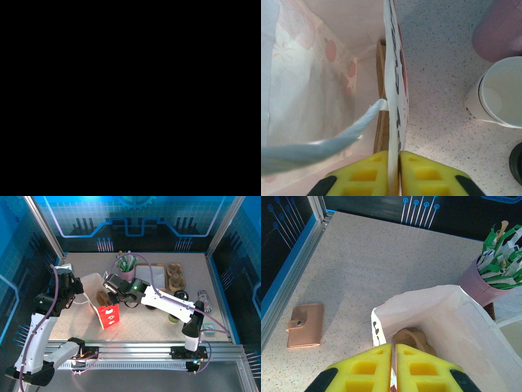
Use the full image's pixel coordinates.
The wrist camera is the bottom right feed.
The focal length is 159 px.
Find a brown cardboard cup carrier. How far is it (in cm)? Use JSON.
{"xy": [411, 339], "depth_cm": 34.0}
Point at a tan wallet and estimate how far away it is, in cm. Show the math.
Location: (305, 324)
Endpoints: (304, 304), (306, 345)
Apparent size = sqrt((306 - 304)^2 + (345 - 304)^2) = 41 px
True size ≈ 10.6 cm
Distance from the camera = focal length * true size / apparent size = 159 * 10.6 / 41 = 41.1 cm
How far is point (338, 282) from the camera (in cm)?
47.0
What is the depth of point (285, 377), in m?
0.351
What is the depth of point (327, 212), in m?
0.621
